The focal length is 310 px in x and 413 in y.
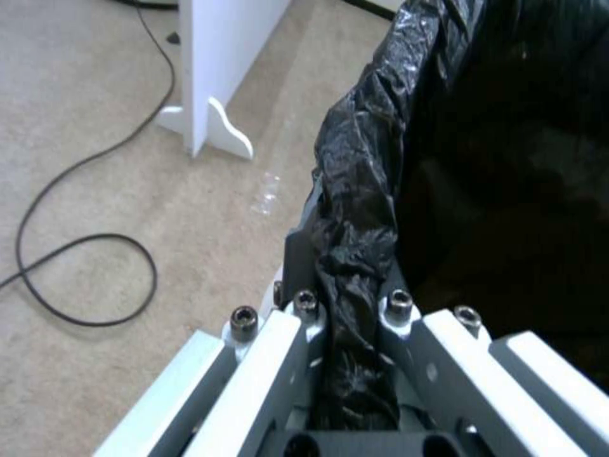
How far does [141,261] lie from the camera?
2.159 ft

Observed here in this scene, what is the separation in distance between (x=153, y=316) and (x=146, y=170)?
0.348m

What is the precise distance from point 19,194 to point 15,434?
413 millimetres

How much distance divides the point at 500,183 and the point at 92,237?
0.741 m

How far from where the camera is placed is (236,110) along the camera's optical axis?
105.7 cm

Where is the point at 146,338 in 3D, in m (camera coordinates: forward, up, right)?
(0.569, -0.154, -0.292)

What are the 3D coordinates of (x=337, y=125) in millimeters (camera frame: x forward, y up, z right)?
(124, 30, 13)

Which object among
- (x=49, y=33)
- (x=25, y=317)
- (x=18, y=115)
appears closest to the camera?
(x=25, y=317)

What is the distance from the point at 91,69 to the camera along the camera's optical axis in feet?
3.292

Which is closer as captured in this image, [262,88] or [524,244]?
[524,244]

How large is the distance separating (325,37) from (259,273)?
1.296 m

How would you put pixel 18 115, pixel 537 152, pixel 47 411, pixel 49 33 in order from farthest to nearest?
pixel 49 33 → pixel 18 115 → pixel 47 411 → pixel 537 152

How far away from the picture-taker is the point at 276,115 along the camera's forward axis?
1.104 metres

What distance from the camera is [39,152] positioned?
2.469 feet

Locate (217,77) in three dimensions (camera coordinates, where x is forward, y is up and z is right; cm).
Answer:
(89.4, 32.6, -25.0)

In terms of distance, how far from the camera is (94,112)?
0.891 meters

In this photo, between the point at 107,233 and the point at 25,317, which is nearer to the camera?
the point at 25,317

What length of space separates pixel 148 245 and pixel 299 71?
0.917 m

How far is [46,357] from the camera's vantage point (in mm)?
511

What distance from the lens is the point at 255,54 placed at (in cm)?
127.7

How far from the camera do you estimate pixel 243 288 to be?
683 millimetres

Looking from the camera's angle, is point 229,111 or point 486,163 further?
point 229,111

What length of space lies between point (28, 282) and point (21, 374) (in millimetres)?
142
